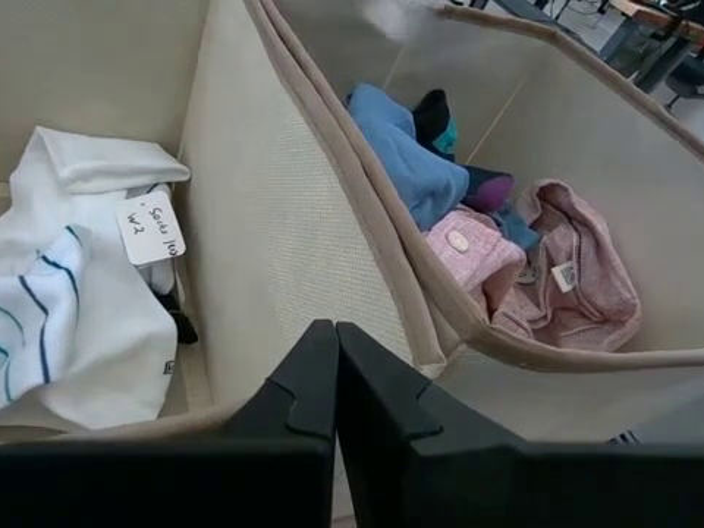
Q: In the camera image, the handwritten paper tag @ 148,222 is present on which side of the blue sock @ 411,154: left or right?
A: left
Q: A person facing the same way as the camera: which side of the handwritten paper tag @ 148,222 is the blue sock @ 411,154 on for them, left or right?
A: right
